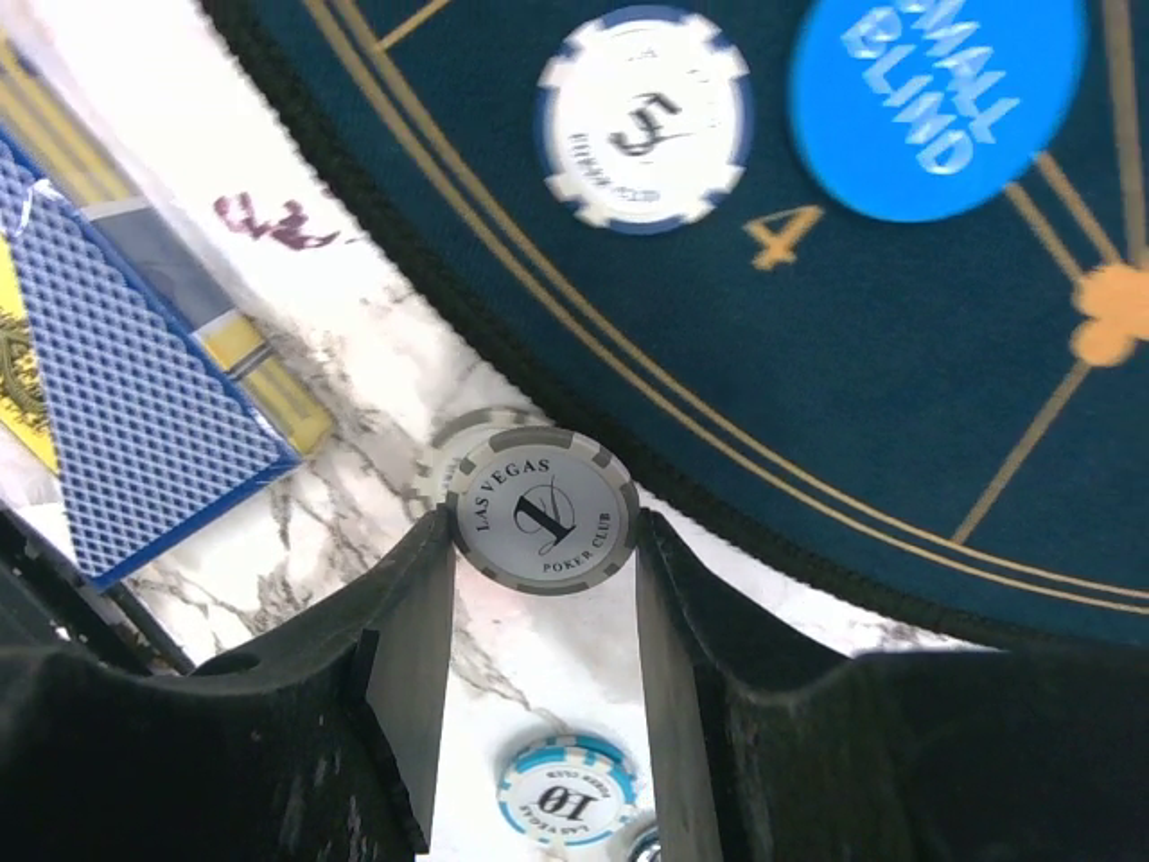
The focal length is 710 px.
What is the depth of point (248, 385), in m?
0.14
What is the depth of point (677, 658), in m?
0.08
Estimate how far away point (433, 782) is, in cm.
10.4
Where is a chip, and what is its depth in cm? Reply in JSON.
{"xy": [643, 108], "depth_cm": 13.0}
